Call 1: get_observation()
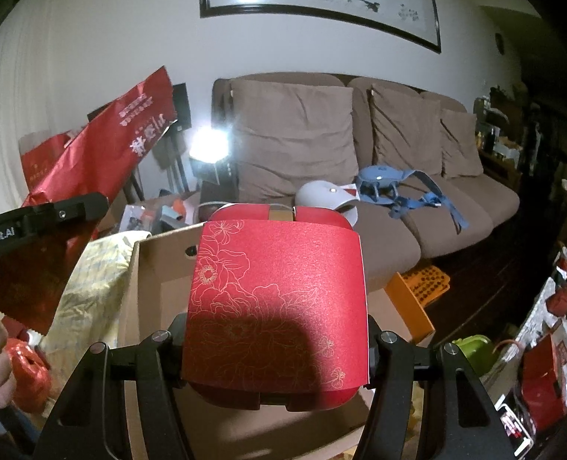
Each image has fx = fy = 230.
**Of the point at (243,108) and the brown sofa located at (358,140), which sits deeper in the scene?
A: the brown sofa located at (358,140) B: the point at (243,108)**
A

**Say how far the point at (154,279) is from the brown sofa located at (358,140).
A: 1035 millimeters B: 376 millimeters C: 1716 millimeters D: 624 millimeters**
A

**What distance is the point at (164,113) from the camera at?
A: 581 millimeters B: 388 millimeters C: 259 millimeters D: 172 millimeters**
D

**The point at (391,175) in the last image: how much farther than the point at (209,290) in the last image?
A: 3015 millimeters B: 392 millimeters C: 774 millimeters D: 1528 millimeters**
C

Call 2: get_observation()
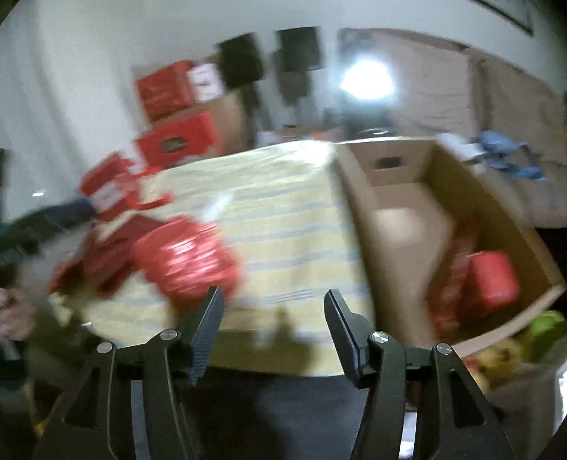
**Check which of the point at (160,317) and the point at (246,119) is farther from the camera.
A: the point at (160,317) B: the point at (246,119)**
B

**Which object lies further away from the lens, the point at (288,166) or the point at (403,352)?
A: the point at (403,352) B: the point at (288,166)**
B

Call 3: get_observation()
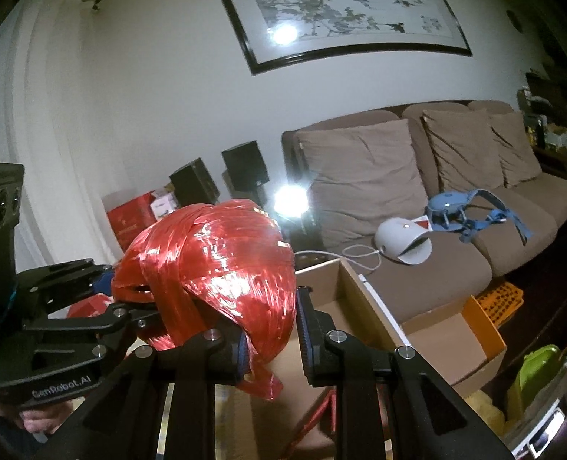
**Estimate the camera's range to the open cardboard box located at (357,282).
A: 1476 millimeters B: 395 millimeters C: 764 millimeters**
B

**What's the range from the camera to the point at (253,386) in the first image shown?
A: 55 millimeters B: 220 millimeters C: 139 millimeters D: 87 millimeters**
A

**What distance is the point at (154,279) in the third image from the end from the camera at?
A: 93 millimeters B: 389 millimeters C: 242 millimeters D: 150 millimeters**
B

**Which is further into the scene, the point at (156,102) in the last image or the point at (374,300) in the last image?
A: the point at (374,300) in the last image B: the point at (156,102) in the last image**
B

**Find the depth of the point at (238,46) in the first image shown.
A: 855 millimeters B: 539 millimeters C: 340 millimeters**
A

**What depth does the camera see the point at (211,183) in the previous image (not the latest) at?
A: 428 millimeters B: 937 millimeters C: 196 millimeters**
A

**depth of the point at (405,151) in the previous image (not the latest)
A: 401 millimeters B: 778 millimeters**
A

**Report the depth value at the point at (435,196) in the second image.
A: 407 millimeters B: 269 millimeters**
A

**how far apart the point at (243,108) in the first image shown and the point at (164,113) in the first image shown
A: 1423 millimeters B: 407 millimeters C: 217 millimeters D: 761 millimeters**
D

